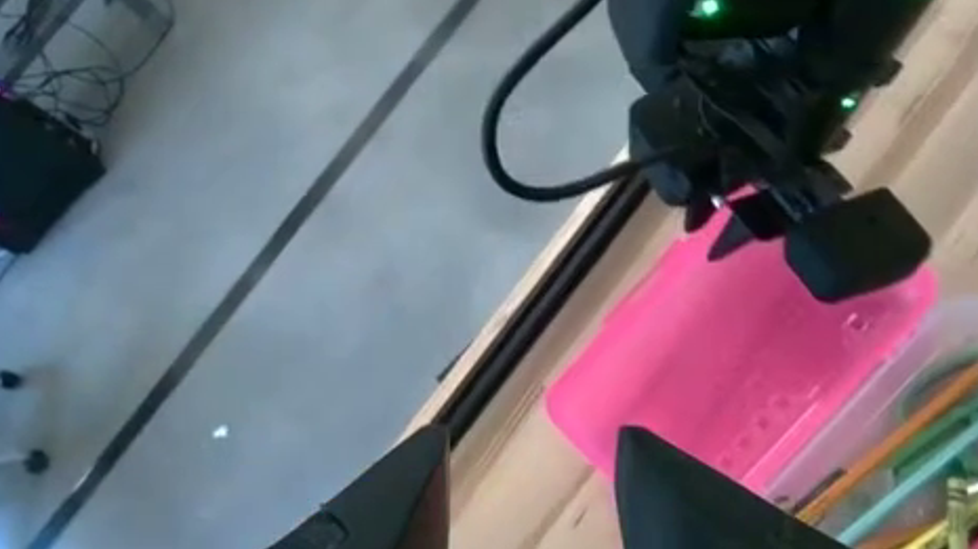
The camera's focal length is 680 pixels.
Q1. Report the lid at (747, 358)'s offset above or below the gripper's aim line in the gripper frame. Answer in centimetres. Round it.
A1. Go 10 cm down.

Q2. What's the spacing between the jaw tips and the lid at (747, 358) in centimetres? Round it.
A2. 37 cm in a straight line.

